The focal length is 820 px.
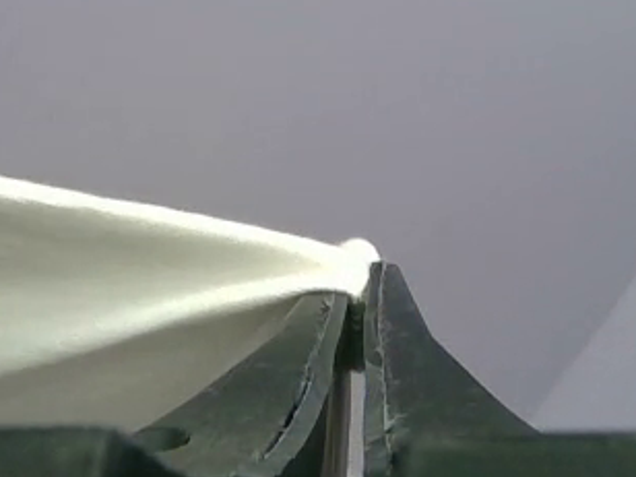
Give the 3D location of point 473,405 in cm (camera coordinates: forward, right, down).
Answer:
(8.3, 1.6, 1.7)

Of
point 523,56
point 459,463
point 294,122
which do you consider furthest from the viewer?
point 294,122

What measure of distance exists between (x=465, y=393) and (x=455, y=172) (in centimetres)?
62.4

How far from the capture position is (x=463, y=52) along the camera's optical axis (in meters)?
0.637

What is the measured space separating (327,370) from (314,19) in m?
0.570

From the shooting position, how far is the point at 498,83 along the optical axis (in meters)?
0.649

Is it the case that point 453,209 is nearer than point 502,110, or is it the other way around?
point 502,110

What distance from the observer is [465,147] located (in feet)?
2.243

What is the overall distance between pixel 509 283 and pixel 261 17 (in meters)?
0.334

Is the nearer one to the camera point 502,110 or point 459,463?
point 459,463

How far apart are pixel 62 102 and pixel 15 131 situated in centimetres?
5.6

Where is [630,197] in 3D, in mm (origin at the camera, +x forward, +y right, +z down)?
(695, 275, -36)

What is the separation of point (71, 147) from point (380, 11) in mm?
298

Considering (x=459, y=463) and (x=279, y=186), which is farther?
(x=279, y=186)

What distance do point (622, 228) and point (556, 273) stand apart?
0.075 meters

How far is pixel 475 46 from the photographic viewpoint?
63.3 cm

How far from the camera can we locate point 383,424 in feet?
0.262

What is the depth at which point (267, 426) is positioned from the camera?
80mm

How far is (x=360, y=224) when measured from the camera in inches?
29.07

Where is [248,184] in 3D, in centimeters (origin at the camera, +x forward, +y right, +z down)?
(72.8, -6.0, -4.8)

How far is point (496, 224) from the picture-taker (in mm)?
723

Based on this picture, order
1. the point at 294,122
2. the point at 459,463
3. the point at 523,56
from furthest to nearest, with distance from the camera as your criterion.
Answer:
the point at 294,122 → the point at 523,56 → the point at 459,463

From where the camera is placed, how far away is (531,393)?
2.744 feet
